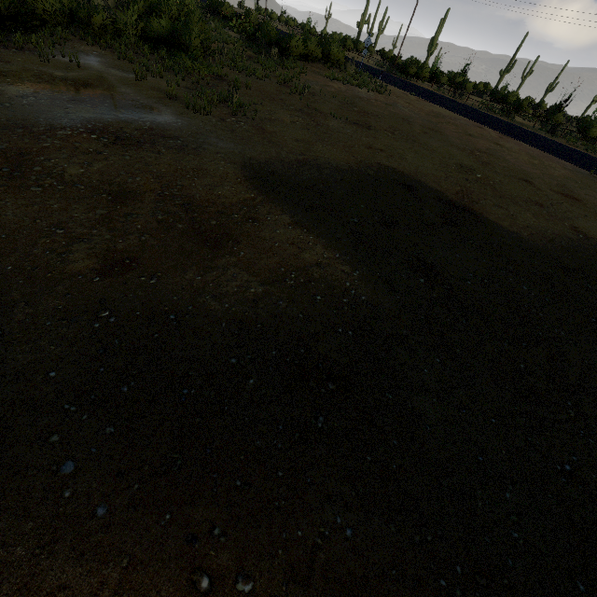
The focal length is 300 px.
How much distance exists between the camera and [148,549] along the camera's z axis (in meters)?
1.97

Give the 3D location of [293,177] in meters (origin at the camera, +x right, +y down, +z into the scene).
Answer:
(-0.12, -2.85, 7.05)

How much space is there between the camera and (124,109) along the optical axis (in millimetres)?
8148

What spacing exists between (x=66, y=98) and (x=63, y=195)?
5.39 m

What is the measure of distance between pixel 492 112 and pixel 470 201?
1126 inches

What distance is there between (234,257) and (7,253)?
268 cm

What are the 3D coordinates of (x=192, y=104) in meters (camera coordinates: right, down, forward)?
(-3.22, -5.88, 9.07)

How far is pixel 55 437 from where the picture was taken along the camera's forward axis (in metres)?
2.29

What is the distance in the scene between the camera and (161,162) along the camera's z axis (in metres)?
6.12

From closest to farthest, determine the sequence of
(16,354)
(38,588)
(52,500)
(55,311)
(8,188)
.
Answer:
(38,588) → (52,500) → (16,354) → (55,311) → (8,188)

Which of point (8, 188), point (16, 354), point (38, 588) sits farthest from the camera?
point (8, 188)

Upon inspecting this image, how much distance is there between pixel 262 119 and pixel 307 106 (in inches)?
167

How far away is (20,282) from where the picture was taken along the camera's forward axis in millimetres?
3320

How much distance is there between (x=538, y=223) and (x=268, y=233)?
8.35 metres

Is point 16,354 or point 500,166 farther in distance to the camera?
point 500,166

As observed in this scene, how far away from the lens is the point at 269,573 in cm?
198

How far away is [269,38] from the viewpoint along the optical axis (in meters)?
22.8

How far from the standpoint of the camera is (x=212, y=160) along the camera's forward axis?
6.64 m

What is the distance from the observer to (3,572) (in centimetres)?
174

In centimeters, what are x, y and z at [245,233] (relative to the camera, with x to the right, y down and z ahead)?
(-87, -107, 493)

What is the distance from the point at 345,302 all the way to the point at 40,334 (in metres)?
3.42

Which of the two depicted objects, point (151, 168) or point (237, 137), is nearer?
point (151, 168)

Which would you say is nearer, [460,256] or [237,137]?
[460,256]
